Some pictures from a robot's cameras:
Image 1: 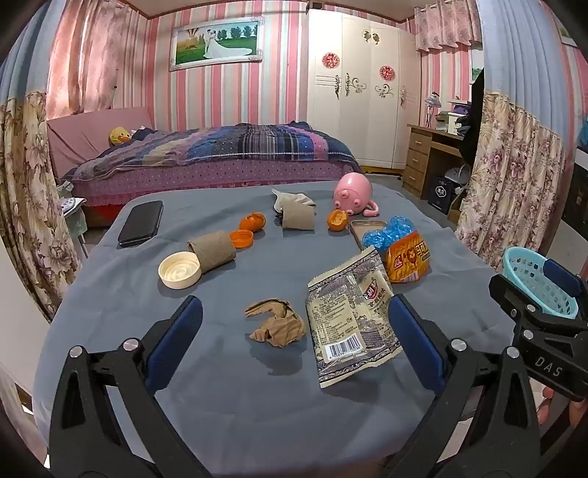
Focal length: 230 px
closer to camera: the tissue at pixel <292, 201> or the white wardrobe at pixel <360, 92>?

It looks like the tissue is nearer.

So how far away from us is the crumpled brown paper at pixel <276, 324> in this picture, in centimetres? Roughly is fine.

18 cm from the camera.

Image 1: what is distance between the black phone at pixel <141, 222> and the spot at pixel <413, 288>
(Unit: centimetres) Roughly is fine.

approx 48 cm

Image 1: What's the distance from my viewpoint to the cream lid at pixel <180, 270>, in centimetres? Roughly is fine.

Its depth is about 28 cm.

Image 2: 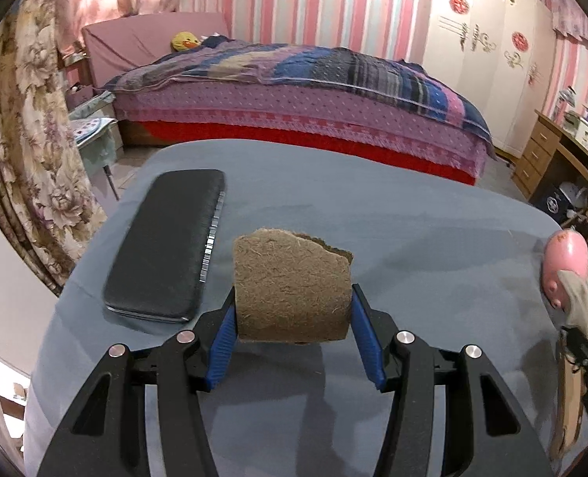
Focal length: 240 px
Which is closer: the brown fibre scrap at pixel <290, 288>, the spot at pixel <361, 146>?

The brown fibre scrap at pixel <290, 288> sits closer.

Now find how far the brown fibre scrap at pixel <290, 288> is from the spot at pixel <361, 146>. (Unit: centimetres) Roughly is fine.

101 cm or so.

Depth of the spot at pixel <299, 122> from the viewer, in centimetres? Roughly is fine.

Its depth is about 97 cm.

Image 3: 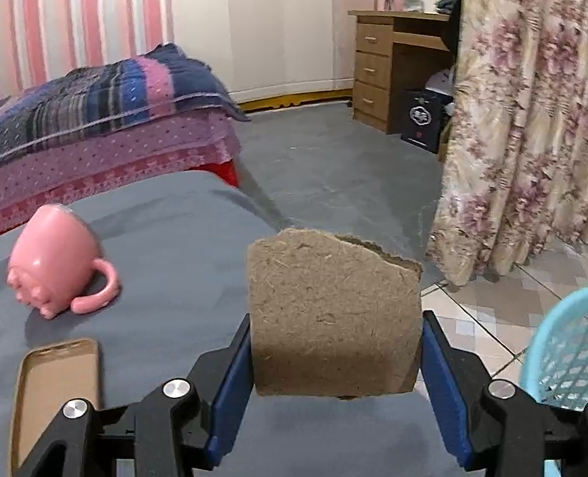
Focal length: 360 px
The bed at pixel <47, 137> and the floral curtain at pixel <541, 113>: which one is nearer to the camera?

The floral curtain.

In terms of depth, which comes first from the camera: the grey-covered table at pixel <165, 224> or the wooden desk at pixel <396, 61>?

The grey-covered table sits closer.

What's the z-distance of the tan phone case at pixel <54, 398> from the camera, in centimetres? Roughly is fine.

The depth is 18 cm.

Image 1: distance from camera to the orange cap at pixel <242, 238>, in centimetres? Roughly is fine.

36 cm from the camera.

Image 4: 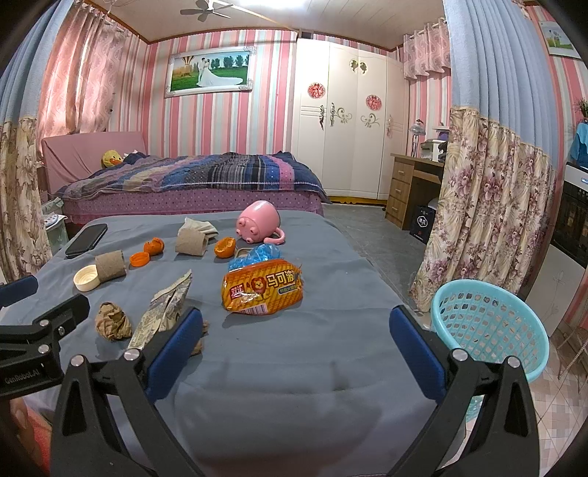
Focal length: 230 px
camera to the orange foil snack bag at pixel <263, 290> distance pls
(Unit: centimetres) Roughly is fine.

That's 27 cm.

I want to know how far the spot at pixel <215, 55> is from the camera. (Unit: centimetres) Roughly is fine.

That's 231 cm.

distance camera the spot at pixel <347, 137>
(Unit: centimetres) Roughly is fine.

Its depth is about 254 cm.

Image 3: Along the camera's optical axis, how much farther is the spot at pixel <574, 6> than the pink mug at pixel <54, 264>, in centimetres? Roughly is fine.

Estimated 25 cm.

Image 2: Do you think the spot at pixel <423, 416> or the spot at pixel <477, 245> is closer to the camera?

Closer: the spot at pixel <423, 416>

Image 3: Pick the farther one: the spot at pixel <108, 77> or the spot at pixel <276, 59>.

The spot at pixel <276, 59> is the more distant one.

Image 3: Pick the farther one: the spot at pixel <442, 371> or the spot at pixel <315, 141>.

The spot at pixel <315, 141> is more distant.

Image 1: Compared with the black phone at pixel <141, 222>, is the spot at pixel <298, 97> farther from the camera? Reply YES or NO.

YES

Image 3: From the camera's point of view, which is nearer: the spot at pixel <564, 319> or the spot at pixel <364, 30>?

Looks like the spot at pixel <564, 319>.

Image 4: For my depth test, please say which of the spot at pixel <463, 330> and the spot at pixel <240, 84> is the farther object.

The spot at pixel <240, 84> is further.

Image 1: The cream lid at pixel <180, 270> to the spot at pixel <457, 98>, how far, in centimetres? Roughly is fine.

It's about 273 cm.

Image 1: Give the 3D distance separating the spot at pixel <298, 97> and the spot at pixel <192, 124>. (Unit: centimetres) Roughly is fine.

My estimate is 156 cm.

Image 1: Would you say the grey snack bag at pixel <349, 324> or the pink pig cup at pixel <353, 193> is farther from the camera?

The pink pig cup is the farther one.

